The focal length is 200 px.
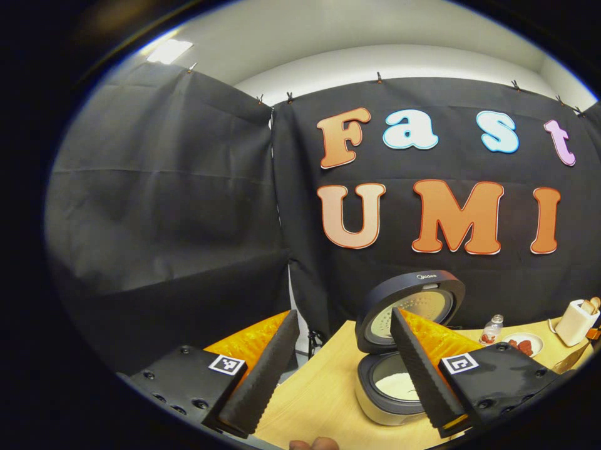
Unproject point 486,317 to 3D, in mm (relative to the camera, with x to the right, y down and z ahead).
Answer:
(729, 442, 458)

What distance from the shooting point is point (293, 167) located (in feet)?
3.264

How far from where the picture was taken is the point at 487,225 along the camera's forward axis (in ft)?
1.569

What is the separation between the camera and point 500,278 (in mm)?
441

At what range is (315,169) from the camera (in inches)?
35.91

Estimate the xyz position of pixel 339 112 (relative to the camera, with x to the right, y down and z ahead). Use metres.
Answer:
(0.158, -0.628, 0.827)

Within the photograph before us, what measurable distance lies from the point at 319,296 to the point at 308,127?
103.1 centimetres

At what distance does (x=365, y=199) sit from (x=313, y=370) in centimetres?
74.4

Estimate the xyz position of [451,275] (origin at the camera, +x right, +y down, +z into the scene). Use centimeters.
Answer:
(26.0, 10.4, 26.6)

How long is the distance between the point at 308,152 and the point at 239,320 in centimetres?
93.9

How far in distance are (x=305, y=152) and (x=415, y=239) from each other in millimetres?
698

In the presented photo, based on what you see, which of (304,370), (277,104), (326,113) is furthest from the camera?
(277,104)

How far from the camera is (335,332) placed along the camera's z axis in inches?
41.06

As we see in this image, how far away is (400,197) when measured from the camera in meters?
0.678

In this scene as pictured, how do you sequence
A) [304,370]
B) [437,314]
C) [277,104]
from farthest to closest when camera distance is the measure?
[277,104] → [304,370] → [437,314]

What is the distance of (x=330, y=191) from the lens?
87.1cm

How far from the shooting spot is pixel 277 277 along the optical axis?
38.81 inches

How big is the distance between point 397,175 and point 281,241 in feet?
2.213

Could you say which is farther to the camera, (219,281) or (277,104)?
(277,104)

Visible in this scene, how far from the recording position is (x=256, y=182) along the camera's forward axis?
3.086ft

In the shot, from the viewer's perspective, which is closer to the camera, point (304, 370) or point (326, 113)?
point (304, 370)

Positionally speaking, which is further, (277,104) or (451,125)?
(277,104)

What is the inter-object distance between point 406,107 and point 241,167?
80.2 cm
